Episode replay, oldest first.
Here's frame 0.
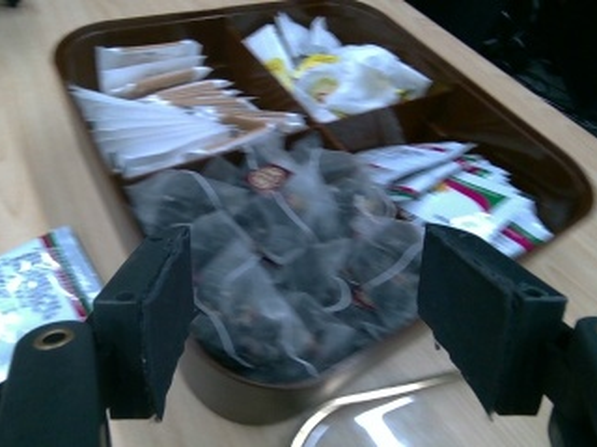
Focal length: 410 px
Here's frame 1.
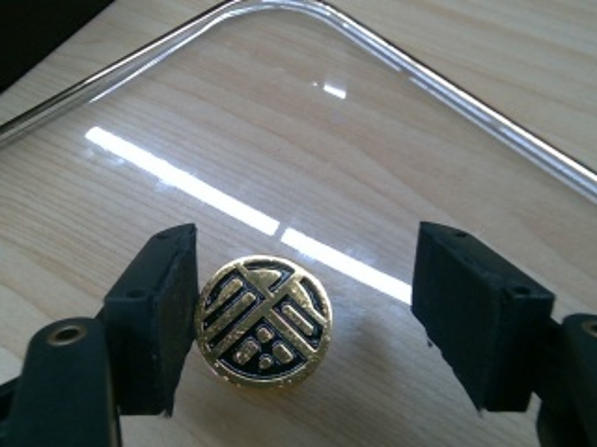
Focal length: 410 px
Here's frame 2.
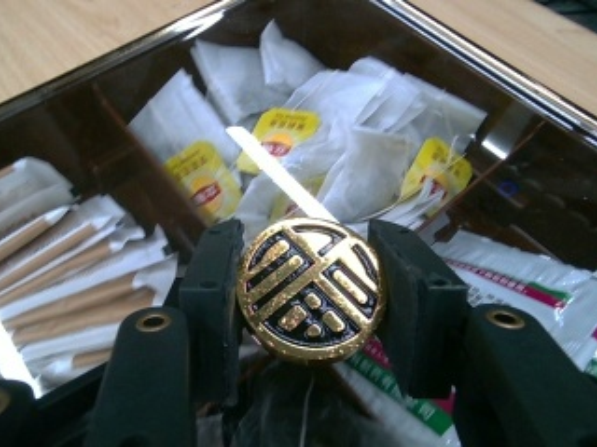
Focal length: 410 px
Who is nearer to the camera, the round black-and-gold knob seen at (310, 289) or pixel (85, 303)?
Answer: The round black-and-gold knob seen at (310, 289) is the nearer one.
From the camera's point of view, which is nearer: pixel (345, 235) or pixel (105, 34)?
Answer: Pixel (345, 235) is closer.
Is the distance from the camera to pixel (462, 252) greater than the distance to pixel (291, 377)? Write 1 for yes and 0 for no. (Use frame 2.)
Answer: 1
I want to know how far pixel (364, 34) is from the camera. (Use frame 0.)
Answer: The camera is 34.6 centimetres from pixel (364, 34).
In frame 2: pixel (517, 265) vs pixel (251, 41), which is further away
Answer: pixel (251, 41)
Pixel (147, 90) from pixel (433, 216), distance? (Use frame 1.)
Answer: About 12.5 centimetres, straight-line.
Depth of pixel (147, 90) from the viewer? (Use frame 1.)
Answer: Pixel (147, 90) sits about 16.7 centimetres away.
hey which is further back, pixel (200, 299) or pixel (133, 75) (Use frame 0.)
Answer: Pixel (133, 75) is more distant.
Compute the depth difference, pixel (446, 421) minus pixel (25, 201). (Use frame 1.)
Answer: That's about -2.1 centimetres.
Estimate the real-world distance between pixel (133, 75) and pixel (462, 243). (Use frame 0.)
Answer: It's about 24.0 centimetres.
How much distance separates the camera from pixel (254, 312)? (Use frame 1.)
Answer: I'd estimate 10.3 centimetres.
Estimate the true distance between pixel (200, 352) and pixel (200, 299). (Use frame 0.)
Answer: Straight line: 2.8 centimetres.
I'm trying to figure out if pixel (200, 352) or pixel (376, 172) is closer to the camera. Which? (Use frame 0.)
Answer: Should be pixel (200, 352).
